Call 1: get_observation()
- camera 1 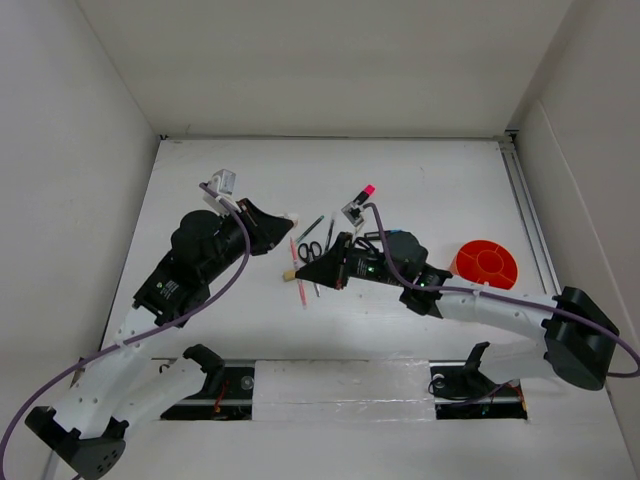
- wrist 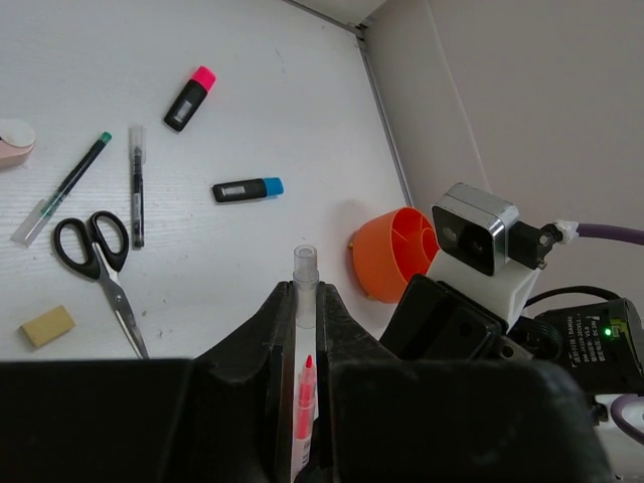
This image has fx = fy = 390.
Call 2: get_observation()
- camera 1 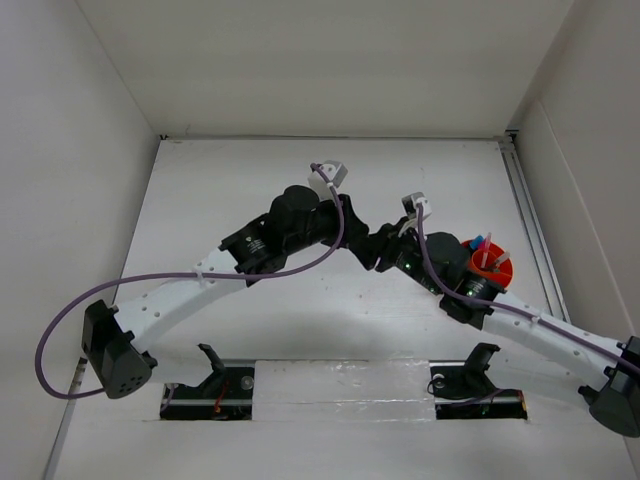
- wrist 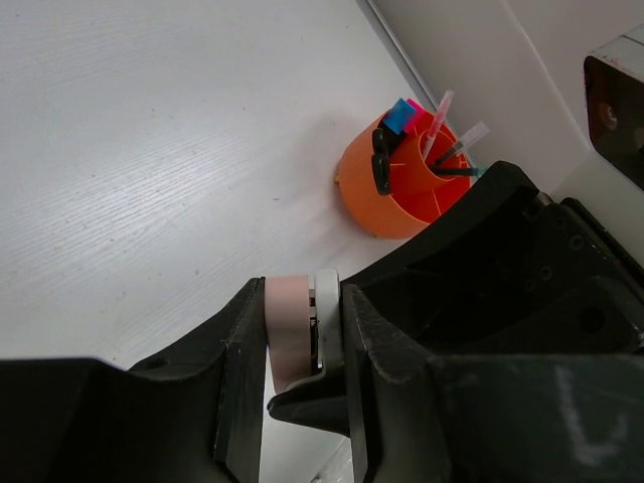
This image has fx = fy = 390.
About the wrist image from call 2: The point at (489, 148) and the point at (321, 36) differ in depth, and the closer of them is the point at (321, 36).
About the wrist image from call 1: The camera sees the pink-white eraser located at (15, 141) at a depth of 33.2cm.
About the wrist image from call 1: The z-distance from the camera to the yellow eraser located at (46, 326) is 32.5cm.
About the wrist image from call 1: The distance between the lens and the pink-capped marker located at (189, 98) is 48.2cm.
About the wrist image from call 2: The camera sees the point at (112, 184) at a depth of 36.9cm.
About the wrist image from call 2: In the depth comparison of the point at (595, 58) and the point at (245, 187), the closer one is the point at (595, 58).
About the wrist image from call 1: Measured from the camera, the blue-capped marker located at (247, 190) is 50.9cm away.
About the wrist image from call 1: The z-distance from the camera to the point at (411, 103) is 86.3cm.
